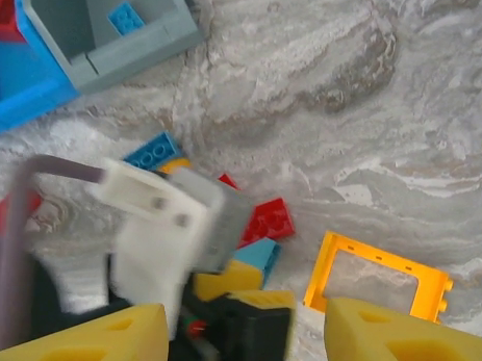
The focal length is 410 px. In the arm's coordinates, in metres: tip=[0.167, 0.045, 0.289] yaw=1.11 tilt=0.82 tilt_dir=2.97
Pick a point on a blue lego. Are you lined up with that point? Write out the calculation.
Blue lego: at (261, 254)
Where the gripper would land, going straight down: (342, 307)
Gap right in the picture ≈ -0.061 m
Gap up in the picture ≈ 0.044 m
Picture right, in the arm's axes = (cos(yaw), sin(yaw)) = (cos(1.11), sin(1.11)) = (0.445, 0.896)
Picture up, in the arm's axes = (-sin(yaw), cos(yaw)) = (-0.896, 0.445)
Move = gap right × picture right + gap up × picture up = -0.061 × (0.445, 0.896) + 0.044 × (-0.896, 0.445) = (-0.067, -0.035) m
Target = tip + move = (0.167, 0.045) + (-0.067, -0.035) = (0.100, 0.010) m
Distance to move = √((-0.067)² + (-0.035)²) = 0.076 m
Lined up (within 0.02 m)? 0.076 ≥ 0.02, so no
